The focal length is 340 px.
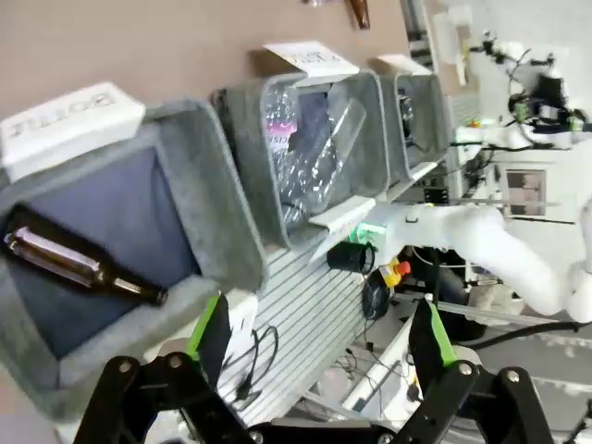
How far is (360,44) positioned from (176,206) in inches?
20.67

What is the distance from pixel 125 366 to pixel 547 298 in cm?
87.1

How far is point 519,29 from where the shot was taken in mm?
1905

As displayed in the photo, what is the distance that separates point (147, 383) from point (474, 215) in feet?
2.63

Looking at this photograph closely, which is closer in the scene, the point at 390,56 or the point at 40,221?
the point at 40,221

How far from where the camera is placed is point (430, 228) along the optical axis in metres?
0.79

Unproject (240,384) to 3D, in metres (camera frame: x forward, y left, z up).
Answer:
(0.607, 0.093, -0.304)

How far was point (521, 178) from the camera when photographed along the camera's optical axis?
1812 millimetres

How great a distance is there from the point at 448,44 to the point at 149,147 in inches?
68.09

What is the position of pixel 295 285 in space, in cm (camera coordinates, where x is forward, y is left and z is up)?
(71.1, -1.5, -12.0)

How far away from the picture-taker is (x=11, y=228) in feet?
0.77

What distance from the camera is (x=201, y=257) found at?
417mm

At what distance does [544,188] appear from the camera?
1.74m

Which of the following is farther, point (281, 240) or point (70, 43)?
point (281, 240)

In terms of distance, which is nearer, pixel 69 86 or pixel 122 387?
pixel 122 387

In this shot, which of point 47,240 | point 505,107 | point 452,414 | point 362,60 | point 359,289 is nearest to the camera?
point 452,414

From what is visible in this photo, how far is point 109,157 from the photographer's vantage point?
1.077 ft

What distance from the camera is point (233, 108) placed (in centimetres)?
40.0

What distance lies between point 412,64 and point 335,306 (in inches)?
24.19

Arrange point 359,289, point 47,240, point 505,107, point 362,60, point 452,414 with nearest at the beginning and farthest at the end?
point 452,414
point 47,240
point 362,60
point 359,289
point 505,107

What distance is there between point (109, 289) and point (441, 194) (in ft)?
5.42

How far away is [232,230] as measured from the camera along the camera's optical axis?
0.38m

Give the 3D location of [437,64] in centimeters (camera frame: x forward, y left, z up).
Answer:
(136.6, -71.1, 78.9)
